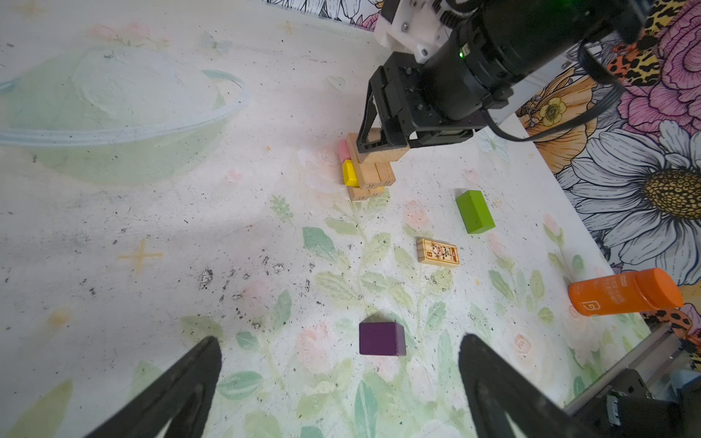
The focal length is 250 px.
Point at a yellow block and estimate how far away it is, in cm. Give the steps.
Pixel: (349, 172)
Opposite edges: (347, 160), (352, 186)
Apparent span = sqrt((352 - 347)^2 + (186 - 160)^2) = 26 px
Real span: about 3.4 cm
Depth = focal length * real span / apparent span = 250 * 3.4 / 26 = 32.7 cm
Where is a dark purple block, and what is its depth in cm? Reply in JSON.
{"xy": [383, 341], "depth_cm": 25.8}
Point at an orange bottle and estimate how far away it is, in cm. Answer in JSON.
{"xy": [614, 292], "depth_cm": 37.2}
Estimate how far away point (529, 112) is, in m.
0.690
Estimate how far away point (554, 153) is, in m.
0.646
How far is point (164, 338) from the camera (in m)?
0.212
